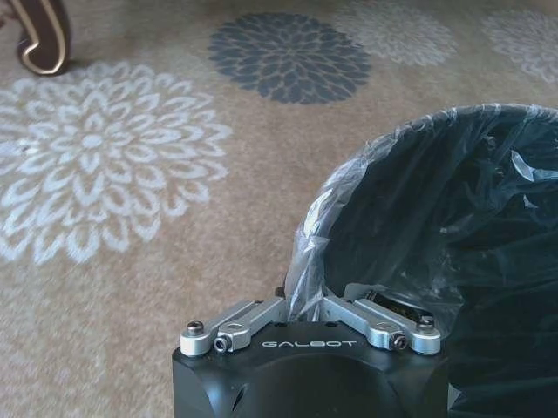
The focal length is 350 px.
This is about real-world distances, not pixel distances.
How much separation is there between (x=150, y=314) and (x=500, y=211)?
38.0 cm

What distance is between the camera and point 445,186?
21.4 cm

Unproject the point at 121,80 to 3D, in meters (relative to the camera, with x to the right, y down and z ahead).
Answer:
(-0.306, -0.257, 0.657)

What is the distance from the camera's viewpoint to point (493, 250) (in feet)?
0.78

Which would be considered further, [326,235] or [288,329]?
[326,235]

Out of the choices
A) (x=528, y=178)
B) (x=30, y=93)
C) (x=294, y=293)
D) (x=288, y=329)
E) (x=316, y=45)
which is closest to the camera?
(x=288, y=329)

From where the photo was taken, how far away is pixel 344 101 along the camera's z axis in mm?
710

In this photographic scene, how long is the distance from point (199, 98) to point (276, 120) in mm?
155

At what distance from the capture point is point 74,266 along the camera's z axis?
438 mm

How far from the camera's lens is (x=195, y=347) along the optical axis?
119 mm

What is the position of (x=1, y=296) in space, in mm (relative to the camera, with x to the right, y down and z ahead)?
(-333, 99, 407)

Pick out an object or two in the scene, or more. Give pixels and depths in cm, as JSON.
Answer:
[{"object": "curved table leg", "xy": [39, 39], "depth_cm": 58.7}]

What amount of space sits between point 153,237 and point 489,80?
856mm

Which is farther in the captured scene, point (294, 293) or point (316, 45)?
point (316, 45)

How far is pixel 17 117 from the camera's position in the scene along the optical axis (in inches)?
22.41

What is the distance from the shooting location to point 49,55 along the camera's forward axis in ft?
2.00

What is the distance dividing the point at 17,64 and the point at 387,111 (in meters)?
0.72

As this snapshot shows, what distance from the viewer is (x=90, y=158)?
541mm
